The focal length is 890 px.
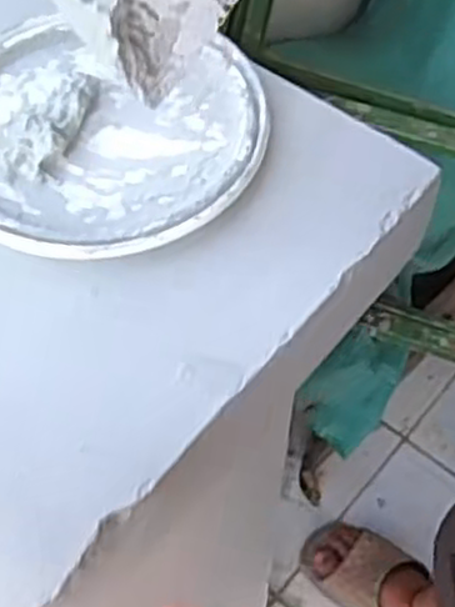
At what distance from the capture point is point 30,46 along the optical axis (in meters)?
0.500

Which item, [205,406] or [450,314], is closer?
[205,406]

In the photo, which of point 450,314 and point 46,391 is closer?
point 46,391

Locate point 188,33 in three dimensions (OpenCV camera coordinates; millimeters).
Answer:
(-17, -114, 367)

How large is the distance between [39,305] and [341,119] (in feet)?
0.632

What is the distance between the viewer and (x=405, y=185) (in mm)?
454

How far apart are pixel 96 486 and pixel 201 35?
0.192m

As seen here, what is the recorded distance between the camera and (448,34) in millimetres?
1305

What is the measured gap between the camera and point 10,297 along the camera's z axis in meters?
0.417

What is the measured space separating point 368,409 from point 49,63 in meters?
0.855

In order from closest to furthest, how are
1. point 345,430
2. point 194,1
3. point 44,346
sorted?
1. point 194,1
2. point 44,346
3. point 345,430

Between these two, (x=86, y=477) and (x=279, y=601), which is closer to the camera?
(x=86, y=477)

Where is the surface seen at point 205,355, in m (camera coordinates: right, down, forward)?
(-0.010, 0.023, 0.399)

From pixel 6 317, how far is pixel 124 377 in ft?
0.210

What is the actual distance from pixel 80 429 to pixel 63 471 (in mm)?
20

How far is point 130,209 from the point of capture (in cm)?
43.9

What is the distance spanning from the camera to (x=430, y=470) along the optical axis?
1327mm

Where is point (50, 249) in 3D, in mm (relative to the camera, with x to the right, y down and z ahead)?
(-84, -26, 419)

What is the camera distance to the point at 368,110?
3.362 feet

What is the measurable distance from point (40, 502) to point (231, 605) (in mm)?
923

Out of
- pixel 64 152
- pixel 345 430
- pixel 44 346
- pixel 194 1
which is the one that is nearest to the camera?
pixel 194 1

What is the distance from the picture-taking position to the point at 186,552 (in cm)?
125.0

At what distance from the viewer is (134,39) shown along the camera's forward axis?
1.187 ft
